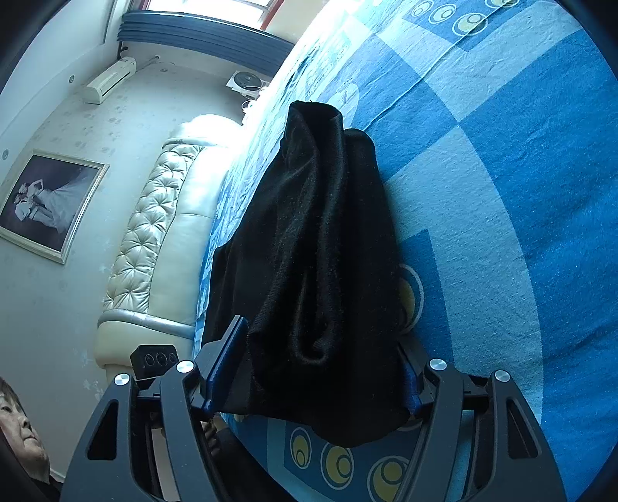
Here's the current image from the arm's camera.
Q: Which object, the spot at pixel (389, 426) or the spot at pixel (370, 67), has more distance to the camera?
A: the spot at pixel (370, 67)
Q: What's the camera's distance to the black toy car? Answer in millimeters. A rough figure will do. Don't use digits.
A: can't see any black toy car
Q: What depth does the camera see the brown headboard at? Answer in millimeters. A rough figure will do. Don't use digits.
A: not in this picture
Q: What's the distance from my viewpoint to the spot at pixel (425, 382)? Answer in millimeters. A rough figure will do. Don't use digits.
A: sixty-six millimetres
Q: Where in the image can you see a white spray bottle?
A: not in view
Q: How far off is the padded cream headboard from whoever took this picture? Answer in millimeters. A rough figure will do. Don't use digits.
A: one thousand eighty millimetres
